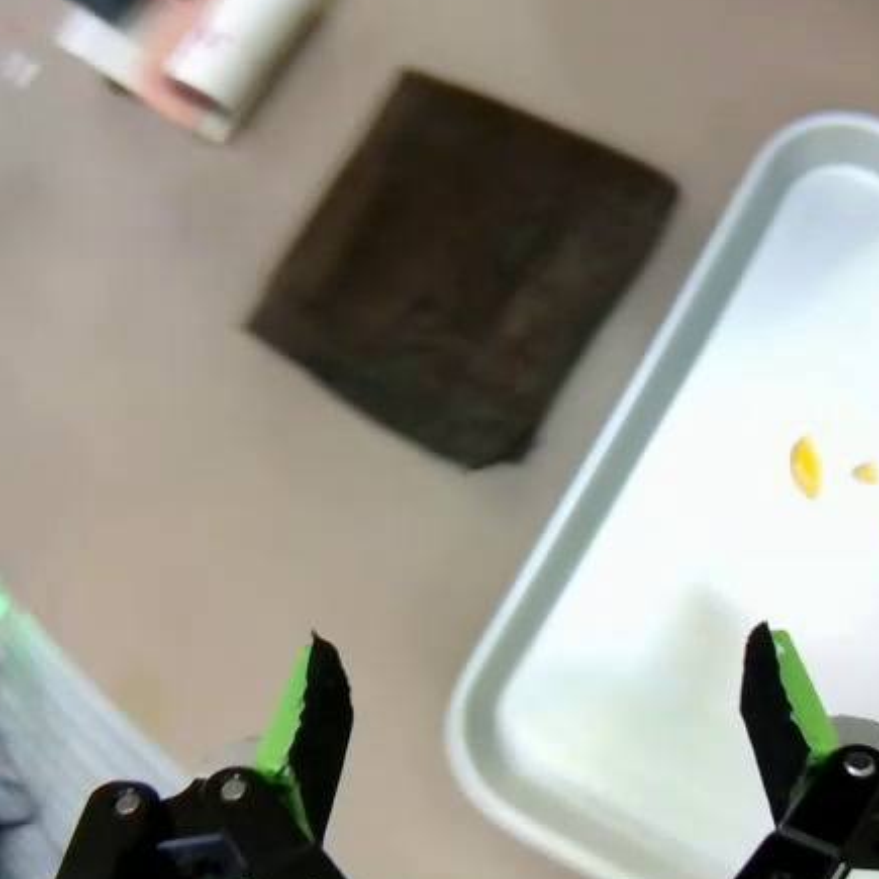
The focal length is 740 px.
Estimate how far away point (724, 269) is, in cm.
30.8
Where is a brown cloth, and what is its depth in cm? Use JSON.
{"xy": [445, 287], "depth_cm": 34.0}
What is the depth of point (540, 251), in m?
0.334
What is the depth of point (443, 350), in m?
0.336
